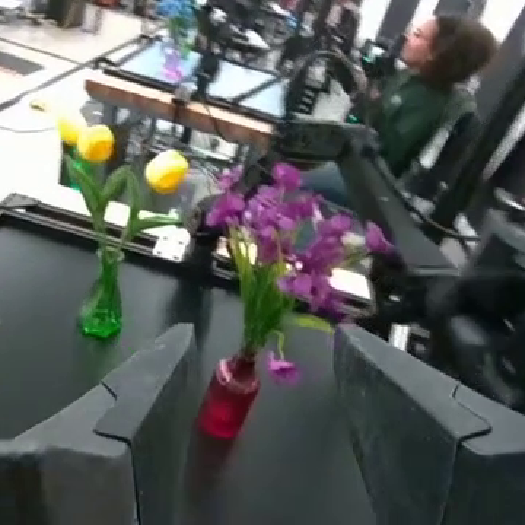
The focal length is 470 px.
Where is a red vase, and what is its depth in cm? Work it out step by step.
Pixel: (232, 391)
Edges: (209, 387), (251, 404)
Size in pixels = sqrt((251 - 209)**2 + (404 - 387)**2) = 45 px
True size ~ 5.5 cm
Distance = focal length * true size / size in pixels = 470 * 5.5 / 45 = 57.4 cm
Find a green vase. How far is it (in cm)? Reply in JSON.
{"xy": [102, 312], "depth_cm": 68.7}
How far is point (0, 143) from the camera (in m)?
2.893
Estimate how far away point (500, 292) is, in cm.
35.3
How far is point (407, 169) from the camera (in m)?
2.097
